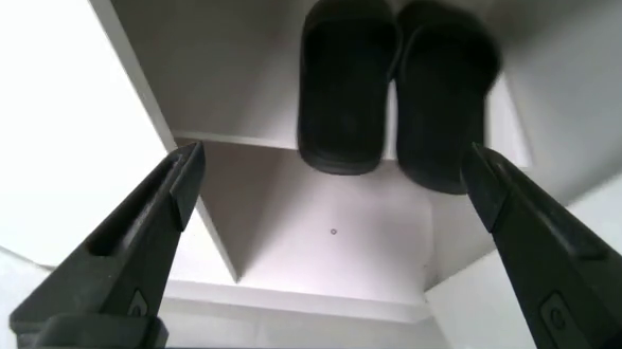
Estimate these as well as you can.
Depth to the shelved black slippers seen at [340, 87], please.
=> It's roughly 302 millimetres from the lens.
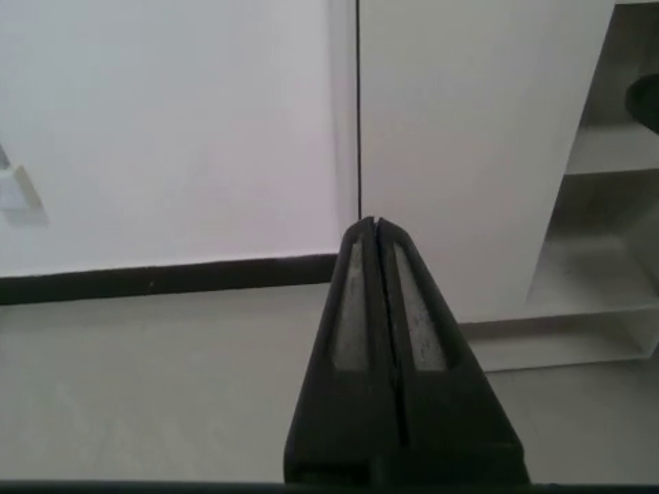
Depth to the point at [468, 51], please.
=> It's roughly 374 millimetres from the lens.
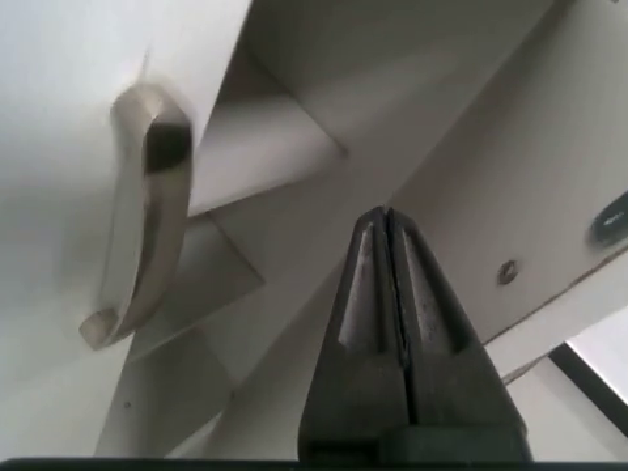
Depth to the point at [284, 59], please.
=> It's roughly 390 millimetres from the lens.
